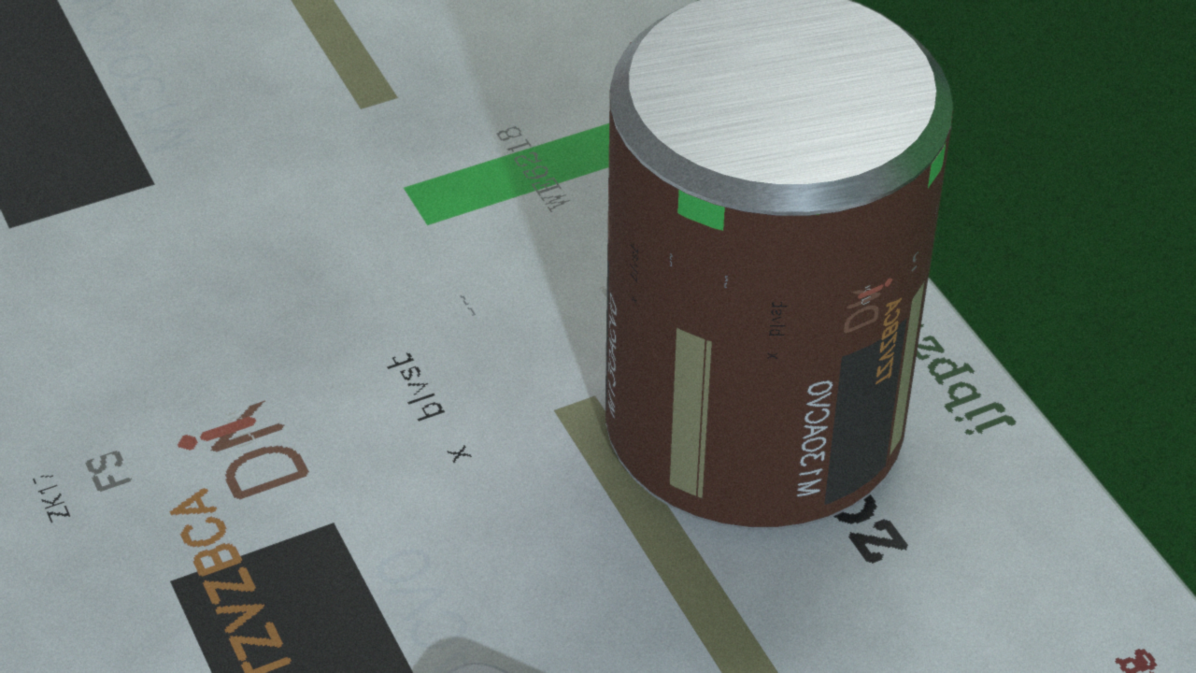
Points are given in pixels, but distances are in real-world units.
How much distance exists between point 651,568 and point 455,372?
0.262 feet

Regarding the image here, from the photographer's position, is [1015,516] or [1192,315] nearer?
[1015,516]

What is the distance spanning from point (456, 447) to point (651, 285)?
8.8 centimetres

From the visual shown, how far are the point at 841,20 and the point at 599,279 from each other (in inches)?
4.95

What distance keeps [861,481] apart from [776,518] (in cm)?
2.2

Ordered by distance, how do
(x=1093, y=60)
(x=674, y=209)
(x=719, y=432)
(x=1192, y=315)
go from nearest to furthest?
(x=674, y=209), (x=719, y=432), (x=1192, y=315), (x=1093, y=60)

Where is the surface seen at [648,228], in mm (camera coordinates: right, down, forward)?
(11, -23, 502)

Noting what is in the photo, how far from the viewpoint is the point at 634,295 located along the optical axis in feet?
1.712

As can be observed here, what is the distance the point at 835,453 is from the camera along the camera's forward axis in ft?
1.770

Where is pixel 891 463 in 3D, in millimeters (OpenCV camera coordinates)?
(71, 31, 565)

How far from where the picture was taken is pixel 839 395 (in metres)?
0.525

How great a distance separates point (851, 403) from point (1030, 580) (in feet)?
0.210

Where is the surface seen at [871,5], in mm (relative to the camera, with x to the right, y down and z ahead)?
(252, -306, 2162)

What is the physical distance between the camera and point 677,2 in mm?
701

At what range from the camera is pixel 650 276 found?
0.512 meters

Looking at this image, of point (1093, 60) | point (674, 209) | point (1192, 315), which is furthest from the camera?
point (1093, 60)

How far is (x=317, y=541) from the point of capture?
55.6 centimetres

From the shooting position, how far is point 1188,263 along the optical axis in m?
1.925

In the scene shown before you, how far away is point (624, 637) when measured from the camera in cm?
53.7

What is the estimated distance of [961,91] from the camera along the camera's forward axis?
207.6 cm

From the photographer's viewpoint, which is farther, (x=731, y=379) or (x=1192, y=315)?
(x=1192, y=315)

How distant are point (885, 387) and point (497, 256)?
0.435 feet

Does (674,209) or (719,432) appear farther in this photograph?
(719,432)
